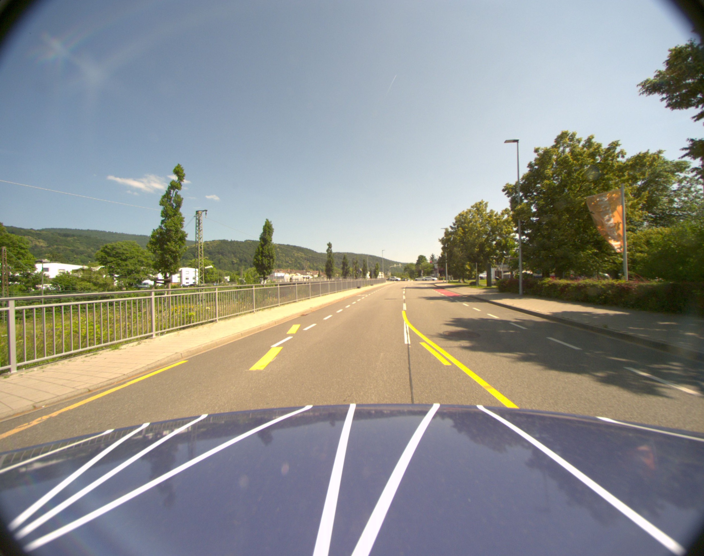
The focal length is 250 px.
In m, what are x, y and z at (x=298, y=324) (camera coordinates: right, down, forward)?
(-2.08, 1.68, 9.40)

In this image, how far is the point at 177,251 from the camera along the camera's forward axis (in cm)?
953

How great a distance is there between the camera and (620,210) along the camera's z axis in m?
13.4

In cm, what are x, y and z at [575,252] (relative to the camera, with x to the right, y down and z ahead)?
(1348, -170, 1503)

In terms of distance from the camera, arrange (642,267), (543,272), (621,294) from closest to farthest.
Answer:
(621,294), (642,267), (543,272)

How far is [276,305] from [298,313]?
101 inches

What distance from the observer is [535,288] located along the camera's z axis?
14.8m

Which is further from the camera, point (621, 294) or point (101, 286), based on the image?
point (101, 286)

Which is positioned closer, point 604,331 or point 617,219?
point 604,331

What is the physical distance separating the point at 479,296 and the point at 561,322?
9.91 m

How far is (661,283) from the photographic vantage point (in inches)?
357

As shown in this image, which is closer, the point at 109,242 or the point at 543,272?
the point at 543,272

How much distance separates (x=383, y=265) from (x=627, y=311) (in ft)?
199

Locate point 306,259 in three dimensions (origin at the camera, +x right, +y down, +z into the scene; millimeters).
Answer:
(-4361, -1942, 23166)

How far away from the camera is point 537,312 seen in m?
10.1

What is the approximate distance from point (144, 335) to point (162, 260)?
3.19 m

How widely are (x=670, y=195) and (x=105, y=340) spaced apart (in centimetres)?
3224

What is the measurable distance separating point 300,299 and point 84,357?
38.7 ft

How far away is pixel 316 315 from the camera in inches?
457

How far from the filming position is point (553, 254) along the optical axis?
1490 centimetres

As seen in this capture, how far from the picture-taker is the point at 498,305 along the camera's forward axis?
1293cm

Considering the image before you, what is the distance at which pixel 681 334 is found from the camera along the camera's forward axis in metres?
5.92

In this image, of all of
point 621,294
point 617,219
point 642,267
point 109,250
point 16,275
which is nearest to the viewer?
point 621,294
